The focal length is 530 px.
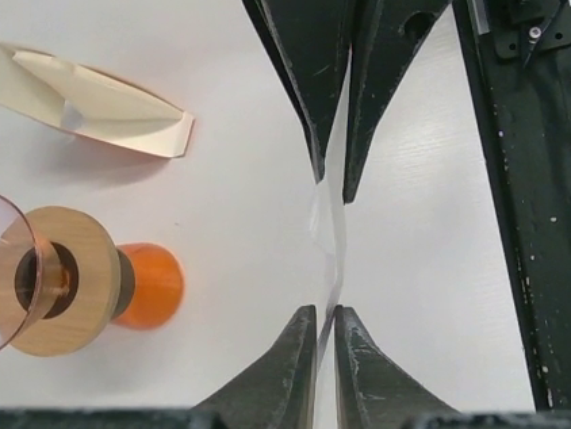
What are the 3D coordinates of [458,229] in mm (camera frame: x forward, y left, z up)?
(470, -157, -13)

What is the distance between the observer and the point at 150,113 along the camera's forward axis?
57.6 cm

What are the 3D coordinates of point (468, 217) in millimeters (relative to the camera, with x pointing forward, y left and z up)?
(469, -167, -2)

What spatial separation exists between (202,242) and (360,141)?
1.332 ft

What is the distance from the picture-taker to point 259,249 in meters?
0.529

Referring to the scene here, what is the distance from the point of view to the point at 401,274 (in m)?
0.479

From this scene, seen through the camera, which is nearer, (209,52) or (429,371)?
(429,371)

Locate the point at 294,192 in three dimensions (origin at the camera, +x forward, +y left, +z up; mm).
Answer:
(528, -9, 21)

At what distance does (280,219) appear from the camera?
20.73 inches

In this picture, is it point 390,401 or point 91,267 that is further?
point 91,267

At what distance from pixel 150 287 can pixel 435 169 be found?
0.947ft

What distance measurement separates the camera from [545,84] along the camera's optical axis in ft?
1.522

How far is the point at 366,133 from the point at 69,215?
1.112 ft

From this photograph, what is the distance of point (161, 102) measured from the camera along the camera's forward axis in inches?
21.92

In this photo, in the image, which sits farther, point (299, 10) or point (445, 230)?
point (445, 230)

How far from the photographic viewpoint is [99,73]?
1.713ft

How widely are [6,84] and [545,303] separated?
0.527 metres

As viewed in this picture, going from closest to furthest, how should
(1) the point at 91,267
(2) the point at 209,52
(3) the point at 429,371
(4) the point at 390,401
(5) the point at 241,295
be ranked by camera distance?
1. (4) the point at 390,401
2. (1) the point at 91,267
3. (3) the point at 429,371
4. (5) the point at 241,295
5. (2) the point at 209,52

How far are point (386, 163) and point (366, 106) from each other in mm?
361

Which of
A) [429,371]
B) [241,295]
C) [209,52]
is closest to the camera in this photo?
[429,371]

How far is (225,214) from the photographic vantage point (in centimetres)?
54.7

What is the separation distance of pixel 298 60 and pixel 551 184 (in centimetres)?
39.1

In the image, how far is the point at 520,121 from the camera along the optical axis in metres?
0.467
